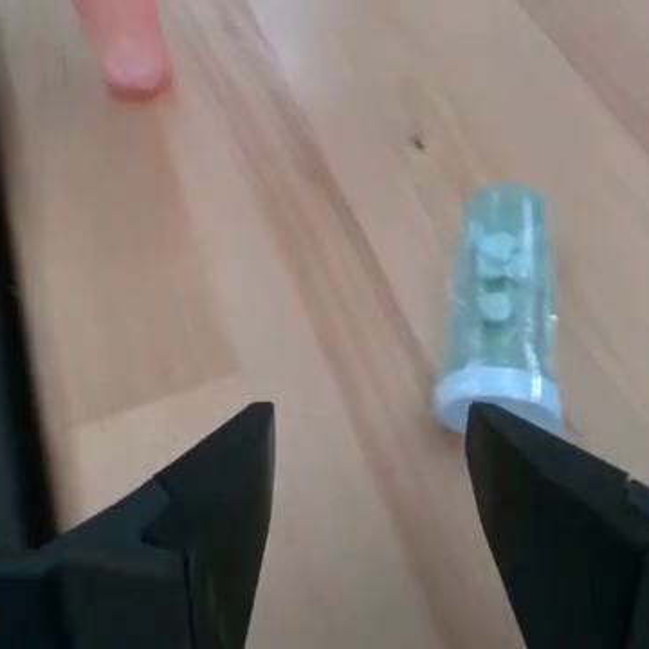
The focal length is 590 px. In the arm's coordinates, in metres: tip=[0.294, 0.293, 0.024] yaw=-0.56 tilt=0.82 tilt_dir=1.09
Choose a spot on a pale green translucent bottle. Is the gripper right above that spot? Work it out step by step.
Pale green translucent bottle: at (502, 345)
Spot straight below the gripper: (386, 465)
Gap right in the picture ≈ 0.027 m
Gap up in the picture ≈ 0.021 m
Picture right, in the arm's axes = (cos(yaw), sin(yaw)) = (cos(-0.56), sin(-0.56)) = (0.847, -0.531)
Picture up, in the arm's axes = (-sin(yaw), cos(yaw)) = (0.531, 0.847)
Move = gap right * picture right + gap up * picture up = 0.027 * (0.847, -0.531) + 0.021 * (0.531, 0.847) = (0.034, 0.003) m
New position = tip + move = (0.294, 0.293) + (0.034, 0.003) = (0.328, 0.296) m
Distance to move = sqrt(0.034^2 + 0.003^2) = 0.034 m
Lined up (within 0.02 m)? 0.034 >= 0.02, so no
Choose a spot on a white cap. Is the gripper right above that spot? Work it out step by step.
White cap: at (511, 388)
Spot straight below the gripper: (386, 465)
Gap right in the picture ≈ 0.027 m
Gap up in the picture ≈ 0.011 m
Picture right, in the arm's axes = (cos(yaw), sin(yaw)) = (cos(-0.56), sin(-0.56)) = (0.847, -0.531)
Picture up, in the arm's axes = (-sin(yaw), cos(yaw)) = (0.531, 0.847)
Move = gap right * picture right + gap up * picture up = 0.027 * (0.847, -0.531) + 0.011 * (0.531, 0.847) = (0.029, -0.005) m
New position = tip + move = (0.294, 0.293) + (0.029, -0.005) = (0.323, 0.288) m
Distance to move = sqrt(0.029^2 + (-0.005)^2) = 0.029 m
Lined up (within 0.02 m)? 0.029 >= 0.02, so no
